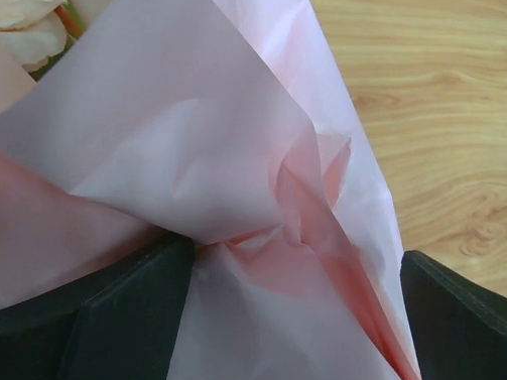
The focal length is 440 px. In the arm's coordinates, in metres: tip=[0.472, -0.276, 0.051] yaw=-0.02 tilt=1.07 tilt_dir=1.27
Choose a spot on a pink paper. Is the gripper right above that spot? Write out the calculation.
Pink paper: at (184, 131)
Spot straight below the gripper: (286, 256)
Gap right in the image: about -0.039 m
Gap up in the image: about 0.035 m
Image right, in the arm's axes = (cos(yaw), sin(yaw)) = (cos(-0.02), sin(-0.02)) = (1.000, -0.020)
Image up, in the arm's axes = (-sin(yaw), cos(yaw)) = (0.020, 1.000)
Move = gap right * image right + gap up * image up = -0.039 * (1.000, -0.020) + 0.035 * (0.020, 1.000) = (-0.038, 0.036) m
Target = tip + move = (0.472, -0.276) + (-0.038, 0.036) = (0.434, -0.240) m
Distance to move = sqrt((-0.038)^2 + 0.036^2) = 0.052 m
Lined up (within 0.02 m)? 0.052 >= 0.02, so no
